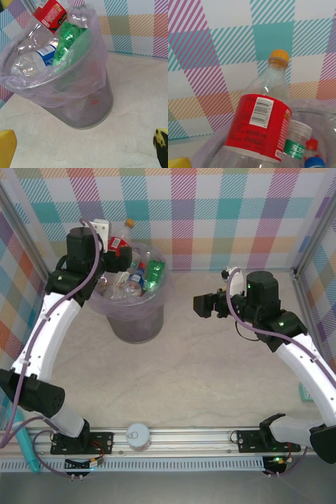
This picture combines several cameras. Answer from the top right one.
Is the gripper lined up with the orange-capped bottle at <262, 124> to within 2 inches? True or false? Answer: True.
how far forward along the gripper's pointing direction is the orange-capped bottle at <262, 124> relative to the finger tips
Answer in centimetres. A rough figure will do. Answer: 9
